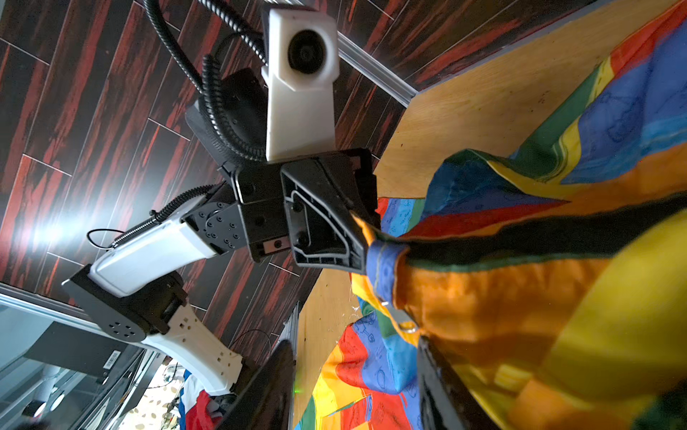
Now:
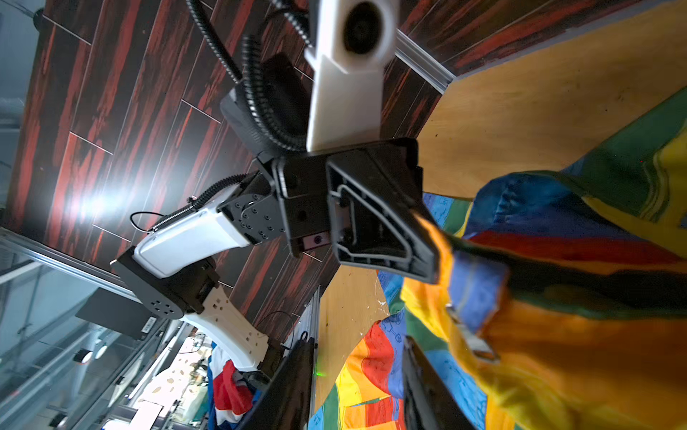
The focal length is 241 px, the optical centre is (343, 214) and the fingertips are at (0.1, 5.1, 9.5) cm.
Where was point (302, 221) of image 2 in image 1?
[260, 226]
